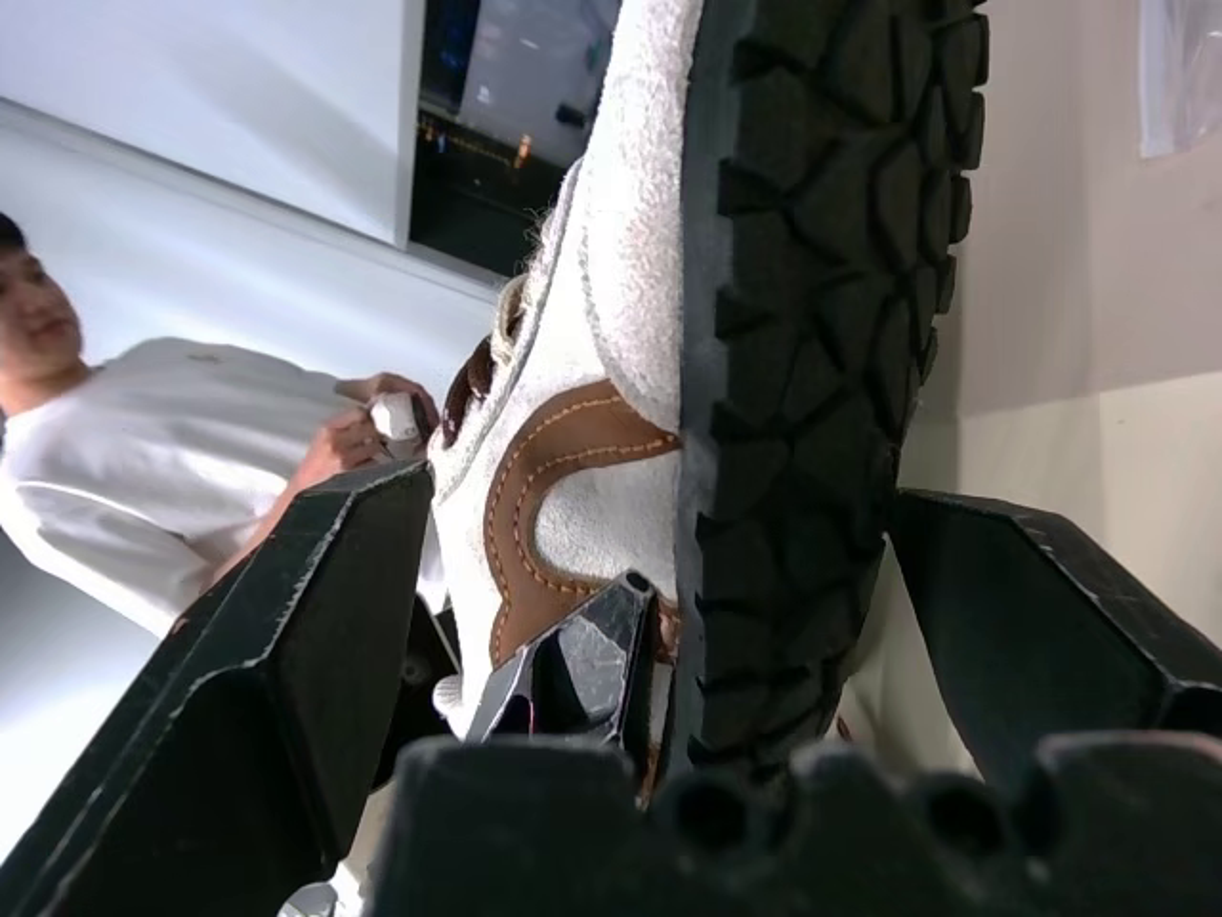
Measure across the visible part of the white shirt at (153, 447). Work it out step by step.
Physical span ≈ 30.0 cm
Edge pixels: (77, 388), (255, 526)
Span in pixels = sqrt((255 - 77)^2 + (526 - 388)^2) = 225 px
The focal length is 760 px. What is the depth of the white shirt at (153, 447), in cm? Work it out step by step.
Depth = focal length * physical span / span in pixels = 760 * 30.0 / 225 = 101.3 cm
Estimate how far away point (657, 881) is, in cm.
4.4
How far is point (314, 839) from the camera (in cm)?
6.8
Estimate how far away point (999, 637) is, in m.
0.079
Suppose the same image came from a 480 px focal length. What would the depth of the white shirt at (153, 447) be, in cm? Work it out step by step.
Depth = focal length * physical span / span in pixels = 480 * 30.0 / 225 = 64.0 cm
